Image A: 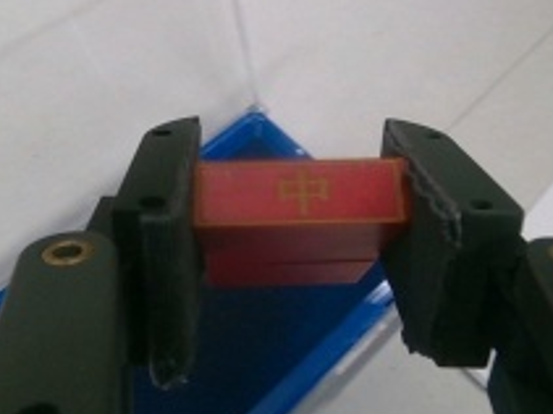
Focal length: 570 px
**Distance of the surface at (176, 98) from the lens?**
Around 224 millimetres.

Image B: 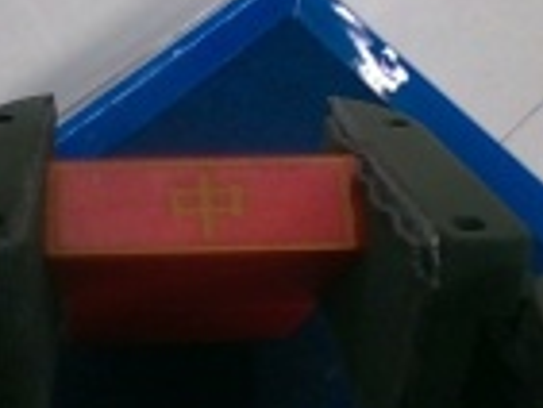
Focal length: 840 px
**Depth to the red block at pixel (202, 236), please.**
Around 94 millimetres.

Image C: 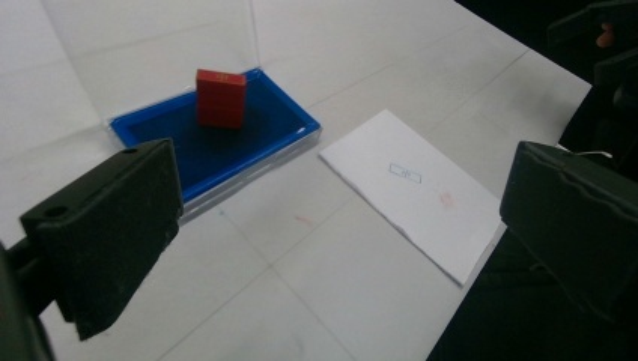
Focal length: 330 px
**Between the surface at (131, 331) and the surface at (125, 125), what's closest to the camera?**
The surface at (131, 331).

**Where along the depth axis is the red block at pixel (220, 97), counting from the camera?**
Around 223 millimetres.

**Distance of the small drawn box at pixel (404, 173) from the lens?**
Around 288 millimetres.

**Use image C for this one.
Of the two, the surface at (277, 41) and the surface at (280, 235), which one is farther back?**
The surface at (277, 41).

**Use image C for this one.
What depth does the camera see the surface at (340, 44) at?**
Around 384 millimetres.

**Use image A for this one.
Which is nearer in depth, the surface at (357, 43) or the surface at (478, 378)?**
The surface at (478, 378).

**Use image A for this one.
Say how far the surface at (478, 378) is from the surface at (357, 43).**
Around 148 millimetres.

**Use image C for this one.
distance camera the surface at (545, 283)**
Around 256 millimetres.

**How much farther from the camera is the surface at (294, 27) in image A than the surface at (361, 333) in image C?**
54 millimetres.

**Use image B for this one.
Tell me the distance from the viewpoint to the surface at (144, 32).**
Around 170 millimetres.

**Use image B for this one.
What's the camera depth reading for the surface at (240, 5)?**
Around 153 millimetres.

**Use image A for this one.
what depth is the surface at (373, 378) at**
Around 179 millimetres.

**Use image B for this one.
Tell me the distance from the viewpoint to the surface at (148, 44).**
Around 169 millimetres.

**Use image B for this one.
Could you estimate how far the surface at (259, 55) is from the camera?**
Around 154 millimetres.

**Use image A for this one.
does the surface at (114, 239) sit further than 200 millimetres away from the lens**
No.

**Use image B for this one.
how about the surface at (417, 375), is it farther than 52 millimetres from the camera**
Yes.

